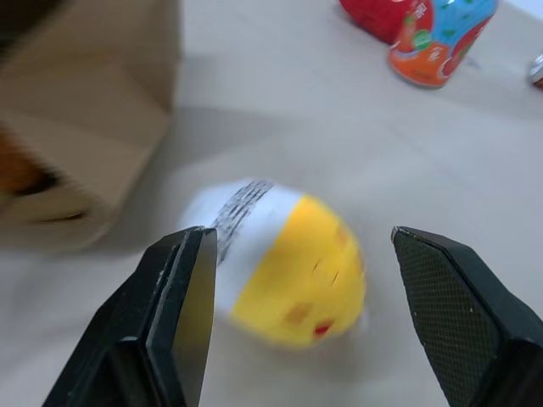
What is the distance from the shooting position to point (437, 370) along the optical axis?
0.076m

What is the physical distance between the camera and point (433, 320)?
78 mm

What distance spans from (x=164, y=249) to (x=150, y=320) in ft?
0.064

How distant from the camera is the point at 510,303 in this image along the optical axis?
2.44 inches

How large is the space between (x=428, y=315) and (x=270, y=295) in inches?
2.49

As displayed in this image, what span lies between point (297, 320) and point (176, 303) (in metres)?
0.082

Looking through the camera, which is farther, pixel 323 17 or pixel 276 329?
pixel 323 17

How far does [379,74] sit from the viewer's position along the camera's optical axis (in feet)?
1.017

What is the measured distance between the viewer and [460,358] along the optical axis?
0.221 ft

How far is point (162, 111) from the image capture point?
195 mm

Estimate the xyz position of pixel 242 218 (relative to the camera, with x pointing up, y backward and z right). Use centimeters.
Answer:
(-0.6, -13.9, -1.0)

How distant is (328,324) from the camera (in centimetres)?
13.6

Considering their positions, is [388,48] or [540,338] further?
[388,48]

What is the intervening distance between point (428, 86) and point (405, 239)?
0.872 ft

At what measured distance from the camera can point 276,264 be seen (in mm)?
131

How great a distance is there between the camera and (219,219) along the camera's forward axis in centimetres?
14.1

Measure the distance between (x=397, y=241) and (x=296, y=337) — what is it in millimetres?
61

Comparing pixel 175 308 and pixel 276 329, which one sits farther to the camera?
pixel 276 329

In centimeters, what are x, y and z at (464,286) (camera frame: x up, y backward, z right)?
(-1.7, -6.7, 4.0)

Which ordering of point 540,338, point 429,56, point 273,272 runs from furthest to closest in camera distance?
point 429,56 → point 273,272 → point 540,338

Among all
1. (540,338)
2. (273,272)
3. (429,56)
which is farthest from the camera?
(429,56)

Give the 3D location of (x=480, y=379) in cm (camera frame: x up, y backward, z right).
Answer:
(-3.3, -6.2, 4.0)

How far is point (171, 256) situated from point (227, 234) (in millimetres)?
64
